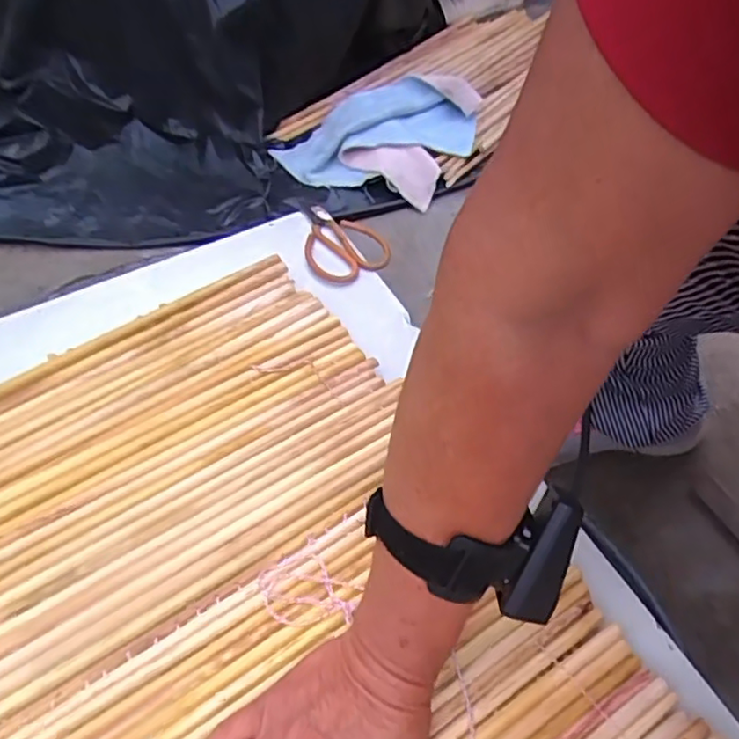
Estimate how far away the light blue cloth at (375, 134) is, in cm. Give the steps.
Endpoints: (269, 149), (473, 148)
True size ≈ 31.1 cm
Size in pixels = √((473 − 269)² + (149 − 148)²) = 204 px
Focal length ≈ 640 px
Distance from the camera = focal length × true size ÷ size in pixels = 640 × 31.1 ÷ 204 = 97.6 cm
